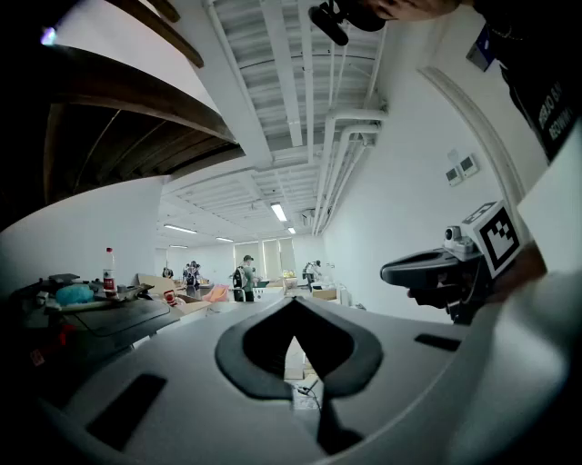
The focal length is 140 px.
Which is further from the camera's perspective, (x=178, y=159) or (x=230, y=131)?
(x=178, y=159)

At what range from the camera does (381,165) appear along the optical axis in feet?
3.67

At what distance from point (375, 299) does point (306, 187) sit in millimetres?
2286

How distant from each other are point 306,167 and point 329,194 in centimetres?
61.8

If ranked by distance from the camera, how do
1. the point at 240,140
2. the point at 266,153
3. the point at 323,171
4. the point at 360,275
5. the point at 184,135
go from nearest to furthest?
the point at 184,135 → the point at 240,140 → the point at 266,153 → the point at 323,171 → the point at 360,275

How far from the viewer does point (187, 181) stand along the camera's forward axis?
5.125ft

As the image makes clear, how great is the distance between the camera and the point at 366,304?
184.3 centimetres

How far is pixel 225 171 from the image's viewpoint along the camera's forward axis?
155.0cm

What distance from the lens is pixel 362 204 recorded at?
70.14 inches

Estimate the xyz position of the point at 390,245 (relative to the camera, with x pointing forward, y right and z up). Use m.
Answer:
(1.194, 0.992, -0.133)

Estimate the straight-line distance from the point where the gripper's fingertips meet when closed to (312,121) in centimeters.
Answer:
127.6

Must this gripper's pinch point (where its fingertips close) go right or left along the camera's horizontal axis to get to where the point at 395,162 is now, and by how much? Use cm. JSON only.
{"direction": "right", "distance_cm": 85.1}

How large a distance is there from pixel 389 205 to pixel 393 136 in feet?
2.02

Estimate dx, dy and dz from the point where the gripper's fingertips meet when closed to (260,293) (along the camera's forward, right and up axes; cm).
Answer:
(357.3, -88.9, -171.0)

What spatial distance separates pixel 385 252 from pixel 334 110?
56.05 inches

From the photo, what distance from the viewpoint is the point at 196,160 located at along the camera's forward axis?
56.49 inches

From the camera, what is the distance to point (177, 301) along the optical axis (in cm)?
101.7

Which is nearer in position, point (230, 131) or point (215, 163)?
point (230, 131)

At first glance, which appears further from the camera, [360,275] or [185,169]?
[360,275]

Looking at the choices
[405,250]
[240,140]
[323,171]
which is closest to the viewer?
[405,250]

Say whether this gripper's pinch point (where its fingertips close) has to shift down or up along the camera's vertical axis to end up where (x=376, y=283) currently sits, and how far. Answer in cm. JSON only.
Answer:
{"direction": "down", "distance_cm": 60.6}

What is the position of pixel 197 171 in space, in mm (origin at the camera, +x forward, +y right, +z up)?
(1422, -1158, 762)

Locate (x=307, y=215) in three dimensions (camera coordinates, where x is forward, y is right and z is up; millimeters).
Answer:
(3943, 479, 490)

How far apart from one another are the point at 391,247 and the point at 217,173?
2.18 m

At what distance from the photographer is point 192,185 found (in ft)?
5.54

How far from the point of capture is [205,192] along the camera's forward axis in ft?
7.70

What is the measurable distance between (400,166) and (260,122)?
4.496 ft
